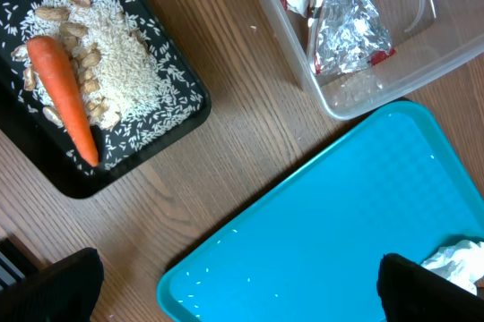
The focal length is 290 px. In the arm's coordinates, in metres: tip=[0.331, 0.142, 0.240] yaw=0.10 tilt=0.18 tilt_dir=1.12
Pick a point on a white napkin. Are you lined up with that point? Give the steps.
White napkin: pixel (458, 263)
Where the gripper would land: (220, 125)
Error right in the picture ≈ 0.309 m
Error up in the picture ≈ -0.178 m
Picture right, in the arm's axes = (cos(yaw), sin(yaw)) = (cos(0.10), sin(0.10)) = (0.995, 0.100)
Picture up, in the arm's axes = (-sin(yaw), cos(yaw)) = (-0.100, 0.995)
Move = error right * picture right + error up * picture up = 0.309 * (0.995, 0.100) + (-0.178) * (-0.100, 0.995) = (0.325, -0.146) m
New position = tip + move = (0.331, 0.142) + (0.325, -0.146) = (0.656, -0.004) m
Distance to move = sqrt(0.325^2 + (-0.146)^2) = 0.356 m
Lined up (within 0.02 m)? 0.356 >= 0.02, so no
